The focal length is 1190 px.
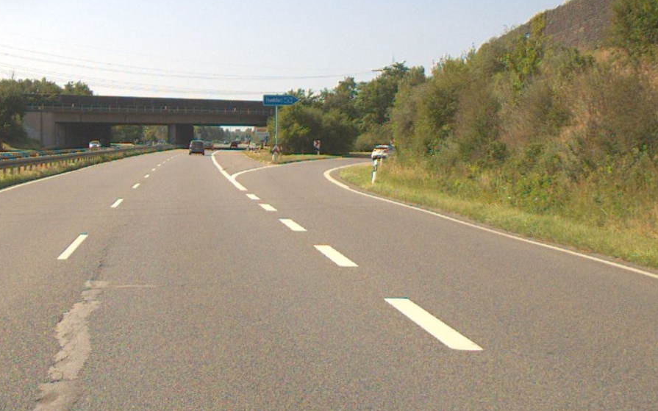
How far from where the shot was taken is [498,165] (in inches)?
1591

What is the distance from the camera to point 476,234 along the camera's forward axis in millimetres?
22053

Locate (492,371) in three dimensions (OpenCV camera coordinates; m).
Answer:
(1.13, 1.10, 8.51)

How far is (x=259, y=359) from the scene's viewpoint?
8492 mm

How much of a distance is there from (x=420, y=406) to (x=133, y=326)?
3.43 metres

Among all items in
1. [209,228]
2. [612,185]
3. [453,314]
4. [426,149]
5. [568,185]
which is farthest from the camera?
[426,149]

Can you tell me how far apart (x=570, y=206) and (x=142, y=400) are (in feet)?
75.8

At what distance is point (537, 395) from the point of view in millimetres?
7692

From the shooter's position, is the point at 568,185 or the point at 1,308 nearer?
the point at 1,308

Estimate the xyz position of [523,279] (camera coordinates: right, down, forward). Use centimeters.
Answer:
(230, 83, 1464)

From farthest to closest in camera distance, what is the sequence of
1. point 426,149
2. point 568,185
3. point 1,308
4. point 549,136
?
point 426,149 → point 549,136 → point 568,185 → point 1,308

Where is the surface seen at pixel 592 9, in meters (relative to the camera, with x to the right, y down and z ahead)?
(9.85, -7.06, 45.68)

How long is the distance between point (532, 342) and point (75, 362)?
3790 mm

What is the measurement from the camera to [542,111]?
38522mm

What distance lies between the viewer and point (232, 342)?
9.15 m

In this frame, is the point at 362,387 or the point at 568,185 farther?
the point at 568,185

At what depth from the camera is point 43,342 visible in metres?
9.02

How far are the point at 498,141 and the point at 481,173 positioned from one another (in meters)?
2.38

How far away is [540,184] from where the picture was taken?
32.0 m

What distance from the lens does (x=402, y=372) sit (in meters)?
8.33

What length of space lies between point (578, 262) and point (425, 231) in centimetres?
589

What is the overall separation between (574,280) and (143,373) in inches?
318

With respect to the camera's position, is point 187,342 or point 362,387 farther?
point 187,342
